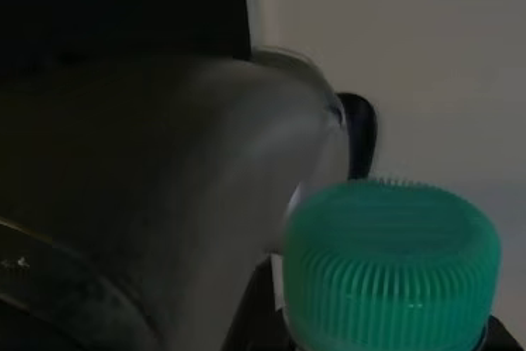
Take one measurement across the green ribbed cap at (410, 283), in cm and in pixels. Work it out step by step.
Actual span ≈ 2.7 cm
Edge pixels: (284, 271), (493, 291)
Apparent span = √((493 - 284)² + (291 - 271)²) = 210 px
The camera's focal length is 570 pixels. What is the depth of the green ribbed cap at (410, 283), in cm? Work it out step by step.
Distance from the camera = focal length · actual span / apparent span = 570 · 2.7 / 210 = 7.3 cm
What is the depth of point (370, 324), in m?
0.068
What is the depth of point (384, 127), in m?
0.642
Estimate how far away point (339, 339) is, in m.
0.071
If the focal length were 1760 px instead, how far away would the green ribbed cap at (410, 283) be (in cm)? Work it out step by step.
Distance from the camera = focal length · actual span / apparent span = 1760 · 2.7 / 210 = 22.6 cm
